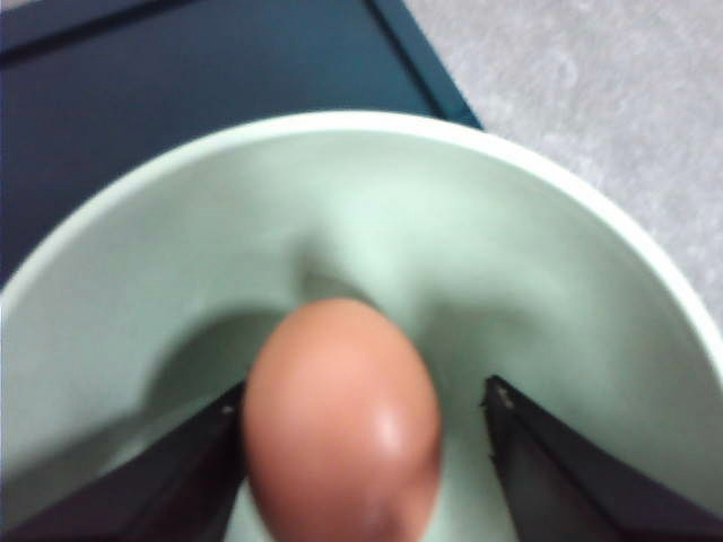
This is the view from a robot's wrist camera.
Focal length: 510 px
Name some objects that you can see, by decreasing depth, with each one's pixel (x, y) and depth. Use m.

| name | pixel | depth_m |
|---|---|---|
| dark blue tray | [93, 90] | 0.149 |
| light green bowl | [158, 294] | 0.109 |
| brown egg | [341, 416] | 0.098 |

